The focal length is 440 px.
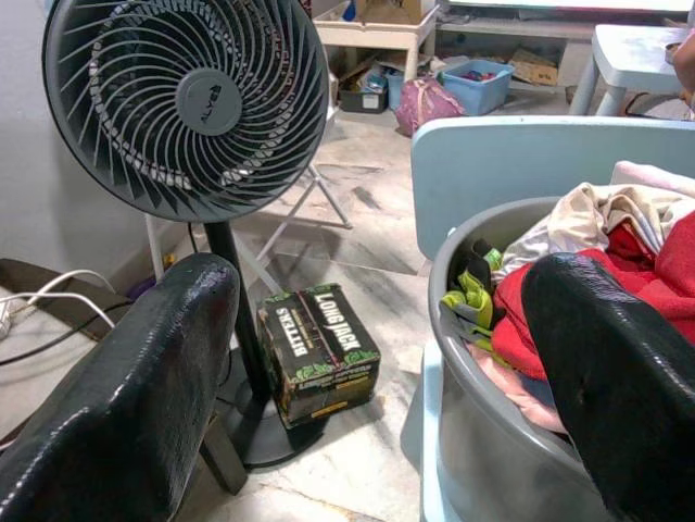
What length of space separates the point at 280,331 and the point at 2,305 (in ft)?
1.585

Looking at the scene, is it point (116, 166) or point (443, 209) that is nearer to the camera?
point (116, 166)

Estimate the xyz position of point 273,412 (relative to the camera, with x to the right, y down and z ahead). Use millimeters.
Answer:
(-167, 329, 958)

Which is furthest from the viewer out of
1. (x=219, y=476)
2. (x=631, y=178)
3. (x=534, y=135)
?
(x=219, y=476)

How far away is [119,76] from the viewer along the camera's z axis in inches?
15.87

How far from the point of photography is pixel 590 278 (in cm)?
8.2

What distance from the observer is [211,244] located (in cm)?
70.9

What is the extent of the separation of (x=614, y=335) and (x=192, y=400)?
70 millimetres

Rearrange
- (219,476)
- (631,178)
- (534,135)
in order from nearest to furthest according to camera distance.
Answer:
1. (631,178)
2. (534,135)
3. (219,476)

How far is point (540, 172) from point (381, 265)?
81.3cm

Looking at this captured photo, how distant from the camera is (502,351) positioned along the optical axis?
301mm

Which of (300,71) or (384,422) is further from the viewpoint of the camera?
(384,422)

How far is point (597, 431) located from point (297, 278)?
1228 millimetres

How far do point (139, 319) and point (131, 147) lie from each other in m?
0.428

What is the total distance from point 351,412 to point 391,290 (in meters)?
0.385

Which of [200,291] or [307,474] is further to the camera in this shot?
[307,474]

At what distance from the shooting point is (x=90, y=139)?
411 mm

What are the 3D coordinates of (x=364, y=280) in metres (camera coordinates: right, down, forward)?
(0.043, 0.051, 1.276)

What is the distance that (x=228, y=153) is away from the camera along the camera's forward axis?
1.567 feet

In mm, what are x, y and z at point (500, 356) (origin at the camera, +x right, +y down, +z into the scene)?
(105, 65, 304)

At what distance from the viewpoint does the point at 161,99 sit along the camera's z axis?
1.396 ft

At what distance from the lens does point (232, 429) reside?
934mm

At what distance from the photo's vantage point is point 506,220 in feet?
1.543
